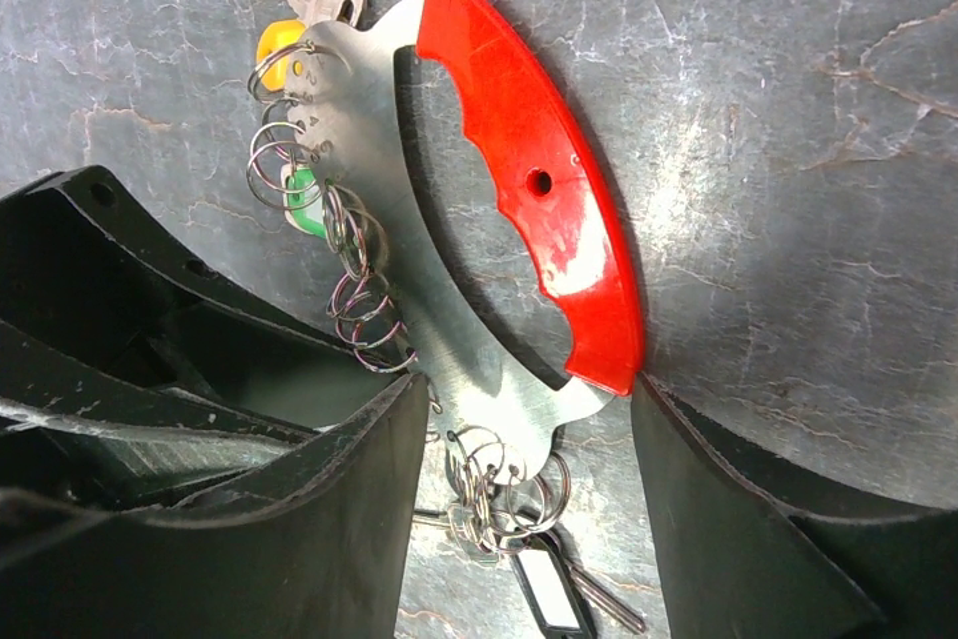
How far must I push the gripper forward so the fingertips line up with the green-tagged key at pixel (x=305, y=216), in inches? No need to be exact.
Around 3 in.
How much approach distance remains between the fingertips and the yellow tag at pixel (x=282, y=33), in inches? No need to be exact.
Around 4 in.
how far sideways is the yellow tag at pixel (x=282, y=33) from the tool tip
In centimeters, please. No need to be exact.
8 cm to the left.
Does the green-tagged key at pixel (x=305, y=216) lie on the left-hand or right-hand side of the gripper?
Left.
